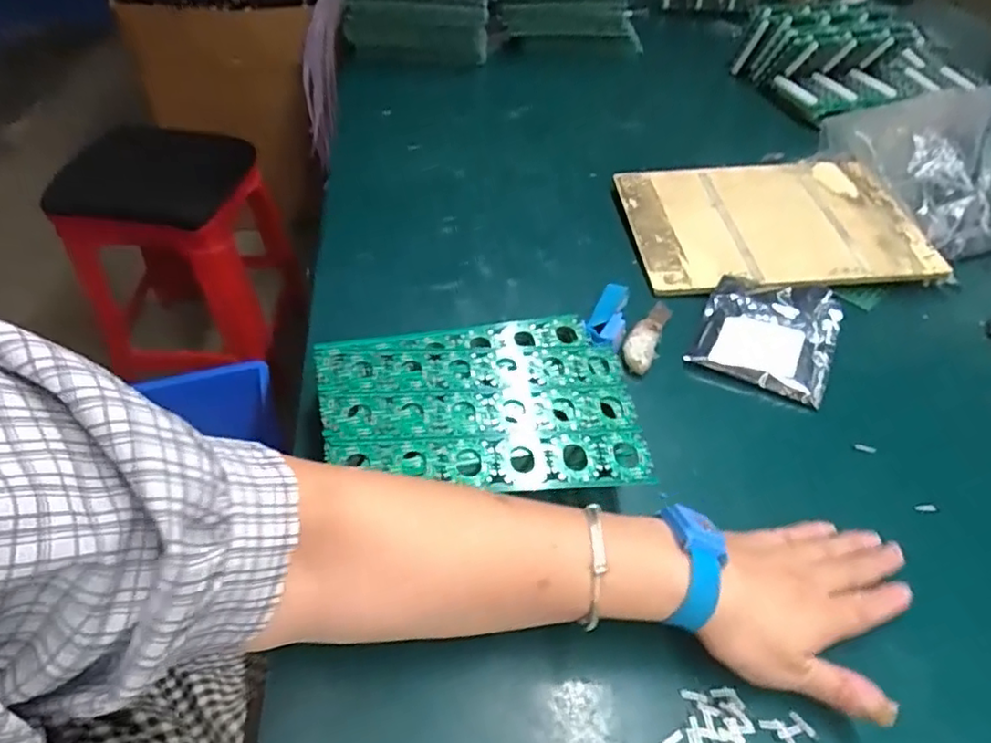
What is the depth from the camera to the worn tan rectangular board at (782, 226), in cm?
66.6
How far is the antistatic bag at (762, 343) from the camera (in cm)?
54.7
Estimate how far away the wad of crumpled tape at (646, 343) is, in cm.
54.5
